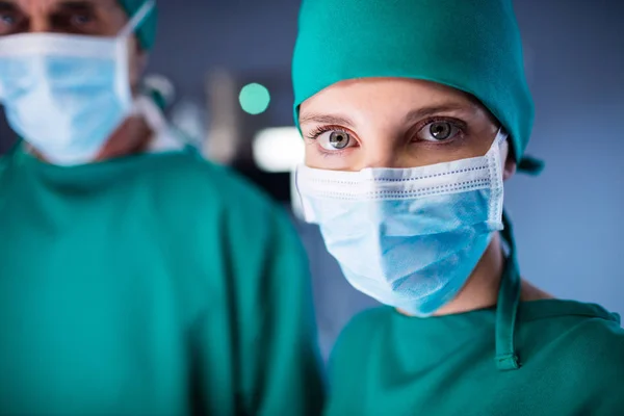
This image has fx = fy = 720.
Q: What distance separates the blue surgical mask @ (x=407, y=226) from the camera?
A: Estimated at 0.501 metres.
